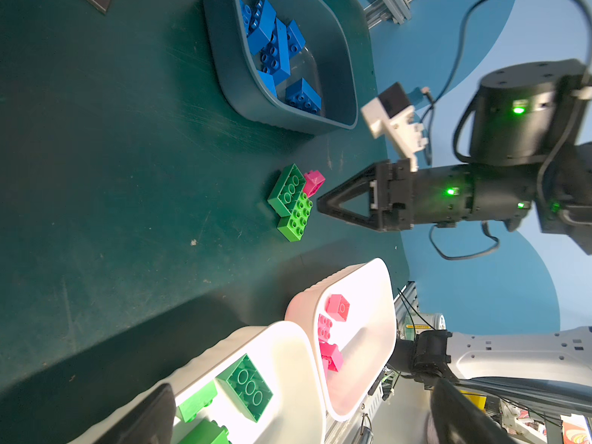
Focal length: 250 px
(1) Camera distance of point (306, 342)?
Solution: about 26.4 centimeters
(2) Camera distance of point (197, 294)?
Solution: about 24.7 centimeters
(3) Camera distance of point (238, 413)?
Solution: about 26.2 centimeters
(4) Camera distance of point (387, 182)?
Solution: about 25.0 centimeters
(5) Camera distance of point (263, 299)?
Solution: about 30.9 centimeters
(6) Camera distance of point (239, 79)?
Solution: about 27.2 centimeters
